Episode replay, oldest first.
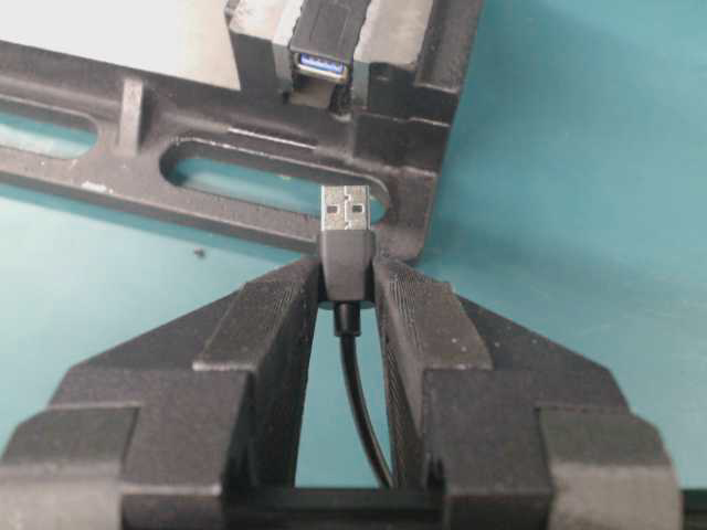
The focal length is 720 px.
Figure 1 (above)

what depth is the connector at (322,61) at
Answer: 207 mm
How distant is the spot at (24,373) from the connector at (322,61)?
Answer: 131 mm
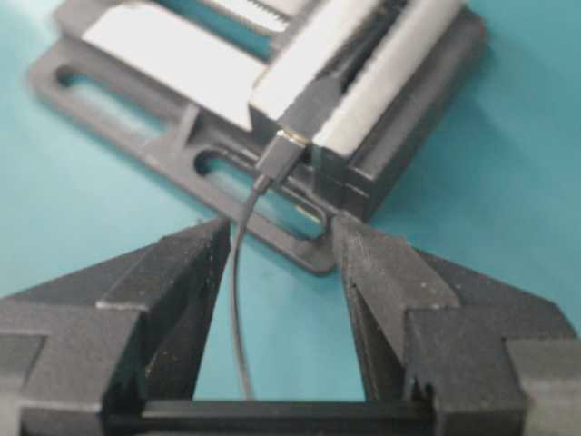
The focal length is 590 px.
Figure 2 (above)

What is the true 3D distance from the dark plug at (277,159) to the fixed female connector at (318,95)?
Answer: 34 mm
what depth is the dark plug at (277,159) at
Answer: 254 mm
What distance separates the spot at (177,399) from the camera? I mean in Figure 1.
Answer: 82 mm
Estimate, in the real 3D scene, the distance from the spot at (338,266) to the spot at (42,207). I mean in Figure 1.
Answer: 137 mm
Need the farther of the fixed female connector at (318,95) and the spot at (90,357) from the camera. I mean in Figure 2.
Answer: The fixed female connector at (318,95)
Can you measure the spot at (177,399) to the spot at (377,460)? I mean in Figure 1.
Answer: 103 mm
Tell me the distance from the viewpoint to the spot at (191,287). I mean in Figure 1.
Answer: 235 mm
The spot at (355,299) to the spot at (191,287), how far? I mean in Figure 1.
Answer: 87 mm
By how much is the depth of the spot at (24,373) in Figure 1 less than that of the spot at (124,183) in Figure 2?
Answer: 100 mm
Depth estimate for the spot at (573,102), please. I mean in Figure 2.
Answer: 323 mm
